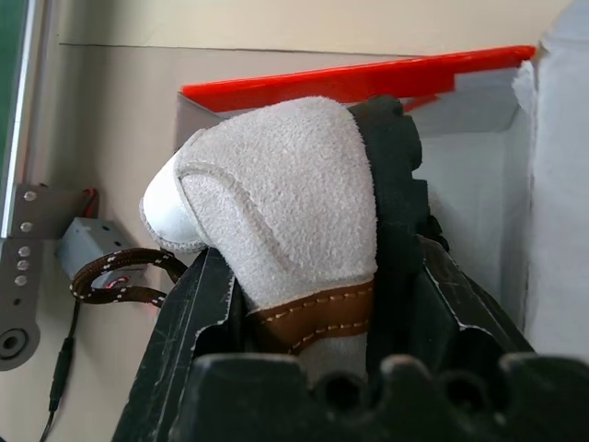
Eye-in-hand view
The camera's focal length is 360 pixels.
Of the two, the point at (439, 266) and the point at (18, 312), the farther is the point at (18, 312).
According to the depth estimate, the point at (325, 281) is 0.067 m from the camera.
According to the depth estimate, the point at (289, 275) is 0.066 m from the camera.
